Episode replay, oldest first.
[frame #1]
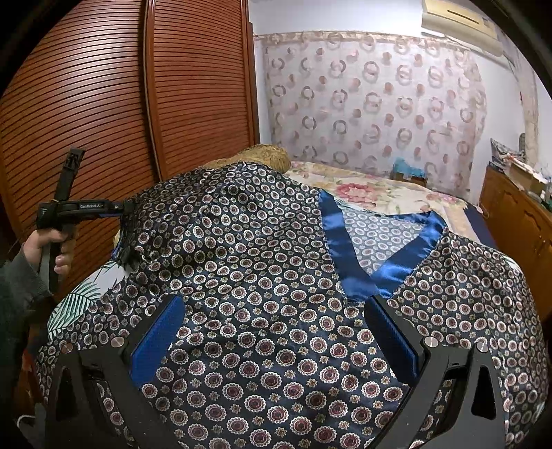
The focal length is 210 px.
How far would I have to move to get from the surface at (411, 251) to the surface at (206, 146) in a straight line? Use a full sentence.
Taking depth into account, the surface at (411, 251) and the surface at (206, 146) are 1.002 meters apart.
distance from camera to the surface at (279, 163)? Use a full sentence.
The range from the camera to the surface at (279, 163) is 0.414 meters.
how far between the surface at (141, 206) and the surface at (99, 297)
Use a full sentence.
The surface at (99, 297) lies at a distance from the surface at (141, 206) of about 0.151 meters.
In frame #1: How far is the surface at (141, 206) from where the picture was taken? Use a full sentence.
The estimated depth of the surface at (141, 206) from the camera is 0.280 meters.
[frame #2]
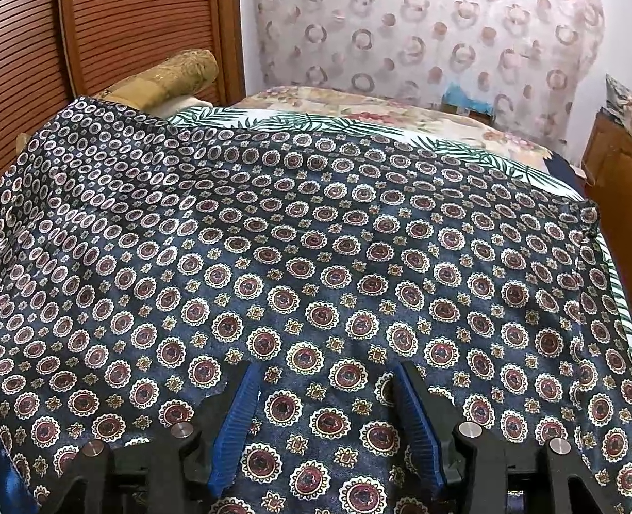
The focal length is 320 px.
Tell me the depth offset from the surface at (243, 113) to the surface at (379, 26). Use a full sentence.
Along the optical axis, the surface at (379, 26) is offset behind the surface at (243, 113) by 1.190 meters.
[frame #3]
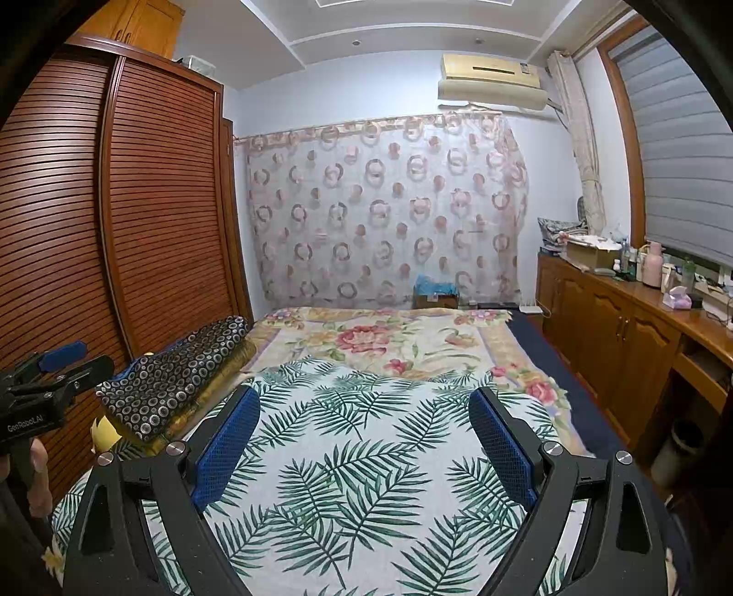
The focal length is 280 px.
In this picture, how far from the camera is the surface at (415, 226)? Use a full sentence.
The camera is separated from the surface at (415, 226) by 2.026 meters.
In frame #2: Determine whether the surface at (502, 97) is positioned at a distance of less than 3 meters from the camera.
Yes.
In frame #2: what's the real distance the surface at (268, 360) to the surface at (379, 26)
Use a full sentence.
As the crow flies, the surface at (268, 360) to the surface at (379, 26) is 2.118 meters.
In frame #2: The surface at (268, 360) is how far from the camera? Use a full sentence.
Along the camera's viewing axis, the surface at (268, 360) is 0.137 meters out.
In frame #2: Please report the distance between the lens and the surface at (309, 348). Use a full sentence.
The camera's distance to the surface at (309, 348) comes out to 0.141 meters.
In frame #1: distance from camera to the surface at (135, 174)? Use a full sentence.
The depth at the surface at (135, 174) is 0.699 meters.
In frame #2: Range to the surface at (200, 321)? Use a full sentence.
The picture puts the surface at (200, 321) at a depth of 0.152 meters.
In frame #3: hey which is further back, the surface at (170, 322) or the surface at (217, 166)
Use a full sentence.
Between the surface at (170, 322) and the surface at (217, 166), the object deeper in the scene is the surface at (217, 166).
